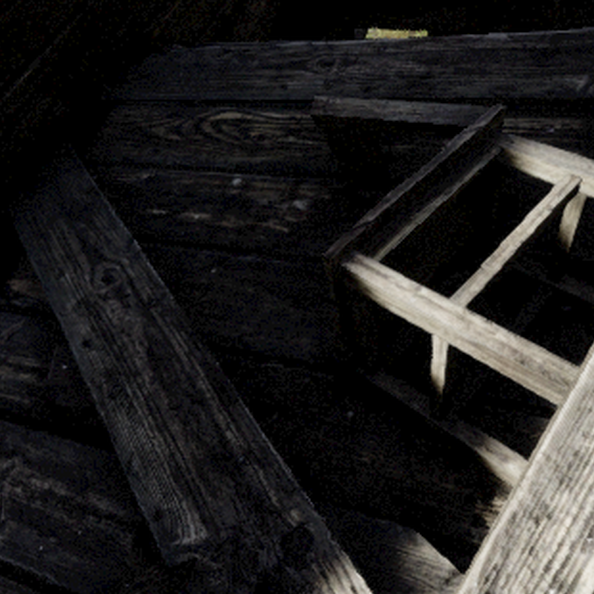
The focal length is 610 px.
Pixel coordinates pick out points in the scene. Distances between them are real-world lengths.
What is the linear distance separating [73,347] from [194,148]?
1.06 m

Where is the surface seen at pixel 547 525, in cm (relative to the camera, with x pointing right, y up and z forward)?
(36, -34, 100)

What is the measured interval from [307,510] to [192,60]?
221cm

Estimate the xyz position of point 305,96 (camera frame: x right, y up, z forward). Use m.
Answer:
(0.01, 0.84, 2.58)

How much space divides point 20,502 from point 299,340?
3.17 ft

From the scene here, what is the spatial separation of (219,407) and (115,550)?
1.51ft

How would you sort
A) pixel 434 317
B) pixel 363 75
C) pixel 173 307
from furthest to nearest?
pixel 363 75, pixel 173 307, pixel 434 317

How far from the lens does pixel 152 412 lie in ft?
5.60

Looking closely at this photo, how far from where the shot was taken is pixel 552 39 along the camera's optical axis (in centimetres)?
250

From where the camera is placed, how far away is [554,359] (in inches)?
46.5

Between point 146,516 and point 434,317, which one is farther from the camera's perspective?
point 146,516

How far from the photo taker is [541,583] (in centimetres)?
98

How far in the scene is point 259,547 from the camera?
1.44m

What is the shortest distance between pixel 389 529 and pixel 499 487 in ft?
1.04

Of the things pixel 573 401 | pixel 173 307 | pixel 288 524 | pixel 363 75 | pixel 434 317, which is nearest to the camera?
pixel 573 401

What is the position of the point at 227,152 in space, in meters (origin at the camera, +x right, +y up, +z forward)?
(-0.31, 0.60, 2.50)

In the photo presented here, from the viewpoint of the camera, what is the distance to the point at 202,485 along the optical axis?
1.55m

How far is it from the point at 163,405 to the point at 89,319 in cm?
46

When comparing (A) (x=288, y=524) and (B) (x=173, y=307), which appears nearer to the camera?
(A) (x=288, y=524)

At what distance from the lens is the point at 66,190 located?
2.40 metres

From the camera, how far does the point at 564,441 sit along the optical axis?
1.02 meters

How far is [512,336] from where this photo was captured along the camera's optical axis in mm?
1216

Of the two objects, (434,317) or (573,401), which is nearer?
(573,401)
